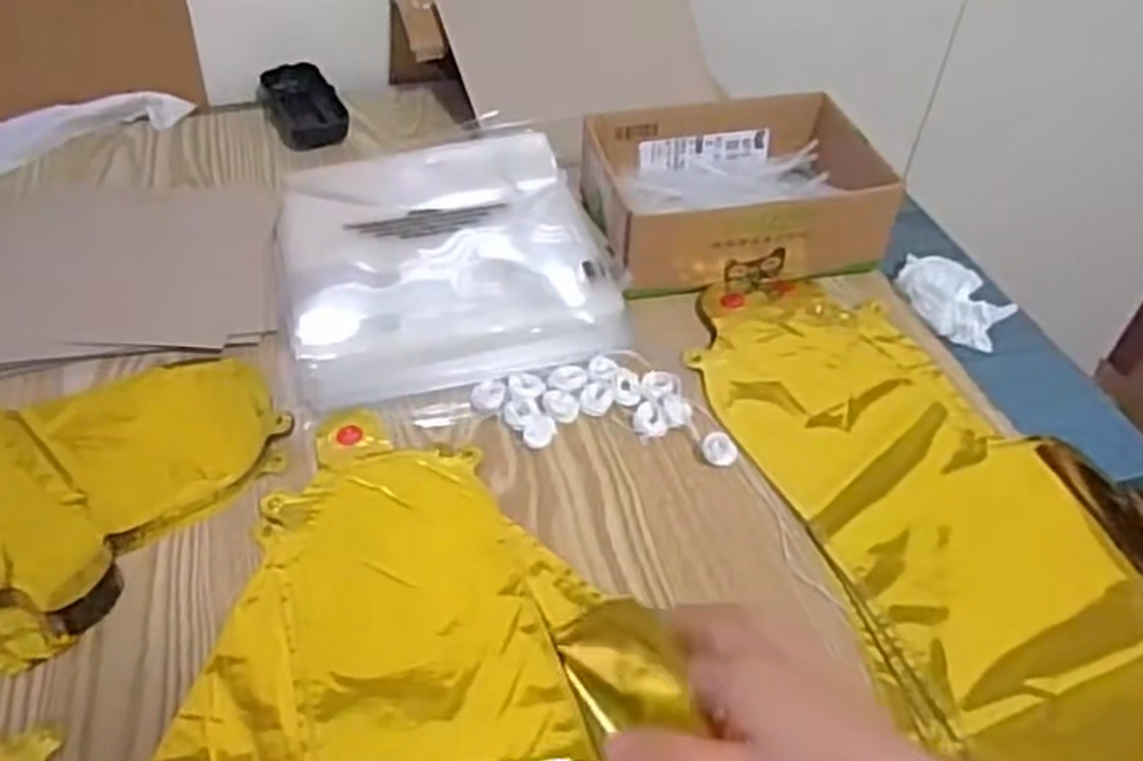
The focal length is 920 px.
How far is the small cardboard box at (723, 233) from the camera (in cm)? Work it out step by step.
Opposite edges: (586, 209), (896, 174)
Real size ~ 21.9 cm
Size in the image = sqrt((896 - 586)**2 + (209 - 174)**2) = 312 px
Depth = focal length * real size / size in the image = 920 * 21.9 / 312 = 64.6 cm
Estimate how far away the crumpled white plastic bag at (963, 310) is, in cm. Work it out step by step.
Opposite edges: (894, 282), (994, 348)
Real size ~ 7.9 cm
Size in the image = sqrt((994 - 894)**2 + (348 - 282)**2) = 120 px
Depth = focal length * real size / size in the image = 920 * 7.9 / 120 = 60.6 cm
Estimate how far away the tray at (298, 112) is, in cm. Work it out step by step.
Opposite edges: (261, 105), (345, 106)
Real size ~ 7.1 cm
Size in the image = sqrt((345 - 261)**2 + (106 - 105)**2) = 84 px
Depth = focal length * real size / size in the image = 920 * 7.1 / 84 = 77.8 cm
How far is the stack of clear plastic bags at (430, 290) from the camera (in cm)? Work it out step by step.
Opposite edges: (283, 301), (604, 241)
Real size ~ 22.6 cm
Size in the image = sqrt((604 - 283)**2 + (301 - 241)**2) = 327 px
Depth = focal length * real size / size in the image = 920 * 22.6 / 327 = 63.6 cm
